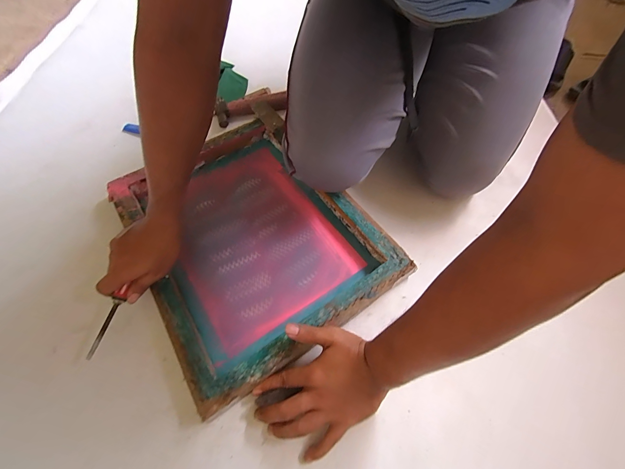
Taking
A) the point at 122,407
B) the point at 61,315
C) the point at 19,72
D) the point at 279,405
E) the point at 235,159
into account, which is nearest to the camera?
the point at 279,405

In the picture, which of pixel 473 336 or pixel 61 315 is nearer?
pixel 473 336

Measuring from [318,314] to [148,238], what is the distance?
0.850 feet

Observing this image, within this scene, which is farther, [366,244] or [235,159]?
[235,159]

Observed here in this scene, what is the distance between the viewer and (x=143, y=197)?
57.3 cm

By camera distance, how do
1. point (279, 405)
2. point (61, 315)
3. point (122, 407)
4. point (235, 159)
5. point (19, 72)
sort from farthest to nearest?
point (19, 72) → point (235, 159) → point (61, 315) → point (122, 407) → point (279, 405)

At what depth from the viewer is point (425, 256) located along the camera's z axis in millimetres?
500

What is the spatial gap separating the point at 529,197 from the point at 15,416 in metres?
0.628

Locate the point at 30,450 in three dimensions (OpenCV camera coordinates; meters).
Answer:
(-0.345, 0.264, 0.361)

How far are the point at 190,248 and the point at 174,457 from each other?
0.291 metres

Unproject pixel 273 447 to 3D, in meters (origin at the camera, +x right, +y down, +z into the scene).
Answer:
(-0.048, 0.263, 0.365)

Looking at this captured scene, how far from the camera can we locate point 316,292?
470 mm

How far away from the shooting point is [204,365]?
15.16 inches

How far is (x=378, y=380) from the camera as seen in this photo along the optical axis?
356mm

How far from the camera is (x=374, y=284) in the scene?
43.9 centimetres

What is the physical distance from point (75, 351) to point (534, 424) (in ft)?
2.091

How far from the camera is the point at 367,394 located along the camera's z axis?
36.1cm

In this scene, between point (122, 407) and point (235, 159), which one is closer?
point (122, 407)

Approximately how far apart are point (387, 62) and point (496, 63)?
0.537ft

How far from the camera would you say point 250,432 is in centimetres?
37.4

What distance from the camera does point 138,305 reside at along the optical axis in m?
0.445

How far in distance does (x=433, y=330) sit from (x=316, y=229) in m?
0.288

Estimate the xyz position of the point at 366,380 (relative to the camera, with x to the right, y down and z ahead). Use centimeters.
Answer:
(6.6, 17.9, 36.0)
